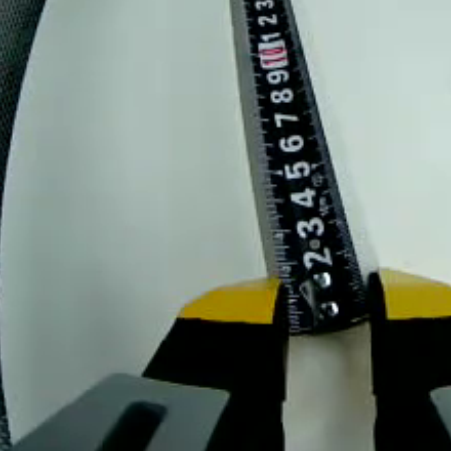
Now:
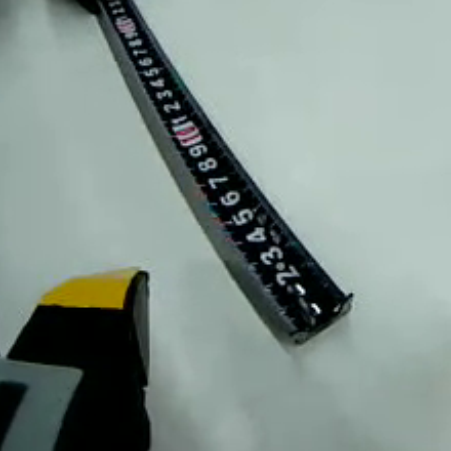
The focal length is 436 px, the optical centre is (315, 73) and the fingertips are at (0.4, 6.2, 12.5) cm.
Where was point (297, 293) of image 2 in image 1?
[320, 283]
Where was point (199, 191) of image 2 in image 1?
[259, 126]
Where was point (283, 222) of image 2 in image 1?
[338, 193]
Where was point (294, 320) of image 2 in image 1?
[299, 314]
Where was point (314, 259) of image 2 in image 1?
[354, 250]
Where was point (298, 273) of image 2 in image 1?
[330, 260]
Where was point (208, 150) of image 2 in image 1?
[288, 79]
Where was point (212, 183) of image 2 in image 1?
[278, 120]
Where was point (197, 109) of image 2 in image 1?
[293, 28]
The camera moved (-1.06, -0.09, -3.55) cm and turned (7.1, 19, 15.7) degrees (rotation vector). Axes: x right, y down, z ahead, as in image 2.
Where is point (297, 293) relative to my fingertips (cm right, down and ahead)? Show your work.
Match in image 1: (320, 283)
Lens distortion: noticeable, but triangulation still works here
Corrected for the turn = (320, 283) rotated by (-7.1, -19, -15.7) degrees = (240, 372)
Parallax in y = 372 - 293 = 79 px
Pixels from centre = 372 - 73 = 299 px
Depth = (focal length * move down - pixels from centre * move ahead) / parallax = (436 * (-0.09) - 299 * (-3.55)) / 79 = (-39.24 - (-1061.45)) / 79 = 1022.21 / 79 = 12.9 cm
Right of the camera ≈ -0.6 cm
Down from the camera ≈ 7.1 cm
From the fingertips = (right, down, depth) - fingertips = (-0.6, 7.1, 12.9) - (0.4, 6.2, 12.5) = (-1.0, 0.9, 0.4) cm
Is that point where the fingertips would close? yes
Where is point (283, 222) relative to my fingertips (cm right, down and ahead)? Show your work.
Match in image 1: (338, 193)
Lens distortion: small
Corrected for the turn = (338, 193) rotated by (-7.1, -19, -15.7) degrees = (232, 266)
Parallax in x = 232 - 283 = -51 px
Pixels from centre = 232 - 315 = -83 px
Depth = (focal length * move right - pixels from centre * move ahead) / parallax = (436 * (-1.06) - (-83) * (-3.55)) / (-51) = (-462.16 - 294.65) / (-51) = -756.81 / (-51) = 14.8 cm
Right of the camera ≈ -1.1 cm
Down from the camera ≈ 5.3 cm
From the fingertips = (right, down, depth) - fingertips = (-1.1, 5.3, 14.8) - (0.4, 6.2, 12.5) = (-1.5, -0.9, 2.3) cm
Is that point where the fingertips would close? no
